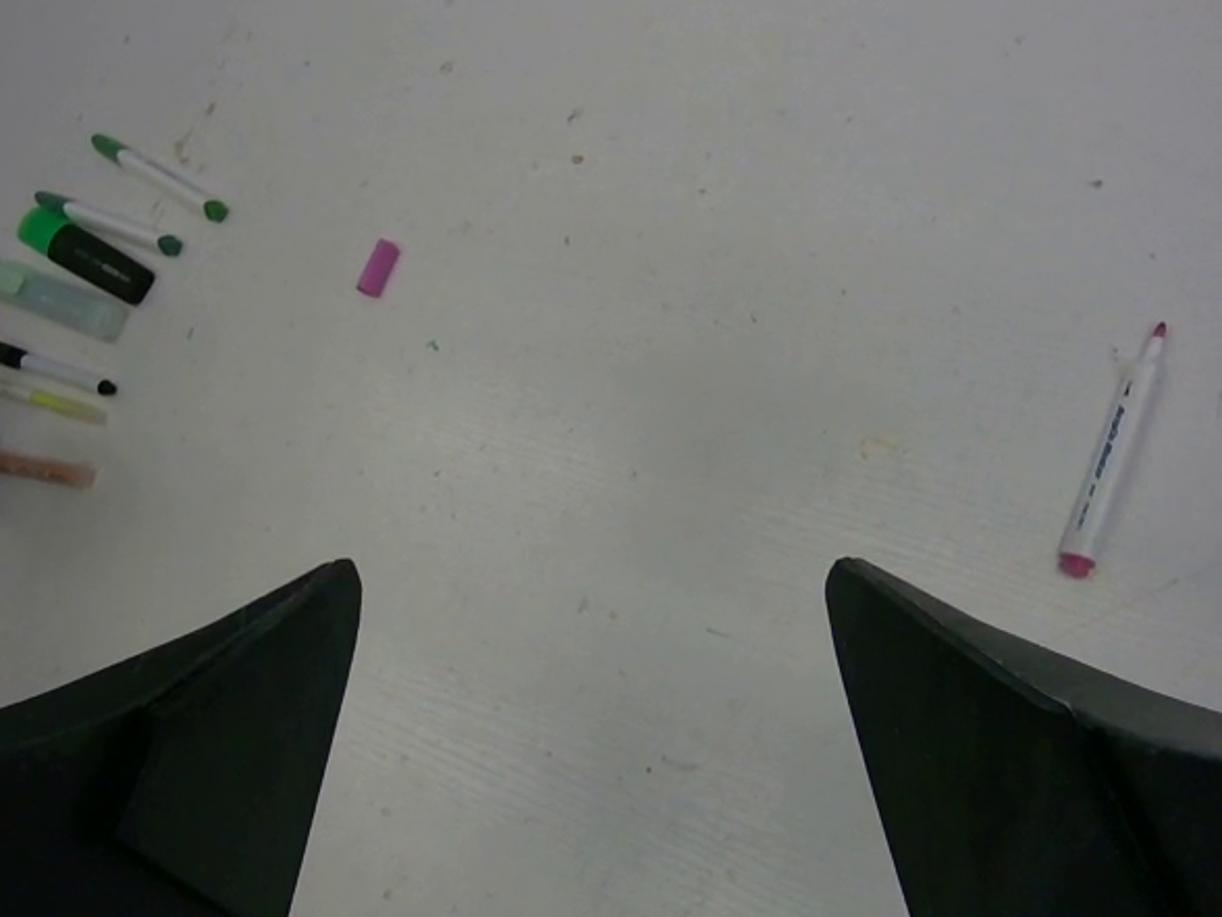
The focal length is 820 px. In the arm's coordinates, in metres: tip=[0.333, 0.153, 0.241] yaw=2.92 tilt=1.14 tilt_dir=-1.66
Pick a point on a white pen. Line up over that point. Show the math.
White pen: at (1129, 410)
Going straight down, the gripper lands at: (733, 603)
Error right in the image ≈ 0.166 m
Error up in the image ≈ 0.075 m
Image right, in the arm's axes = (cos(yaw), sin(yaw)) = (cos(2.92), sin(2.92)) = (-0.976, 0.220)
Image up, in the arm's axes = (-sin(yaw), cos(yaw)) = (-0.220, -0.976)
Move = error right × image right + error up × image up = 0.166 × (-0.976, 0.220) + 0.075 × (-0.220, -0.976) = (-0.179, -0.037) m
Target = tip + move = (0.333, 0.153) + (-0.179, -0.037) = (0.154, 0.116) m
Distance to move = √((-0.179)² + (-0.037)²) = 0.183 m
Lined up before the move (within 0.02 m)? 0.183 ≥ 0.02, so no
